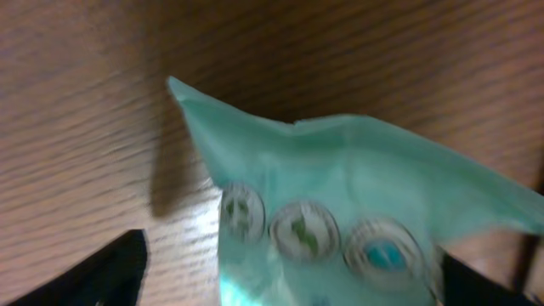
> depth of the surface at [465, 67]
About 8.4 cm.
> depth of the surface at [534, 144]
About 9.3 cm.
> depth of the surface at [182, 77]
About 8.8 cm.
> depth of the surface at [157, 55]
About 8.5 cm.
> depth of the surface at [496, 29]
About 8.0 cm.
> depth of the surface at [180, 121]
About 9.3 cm.
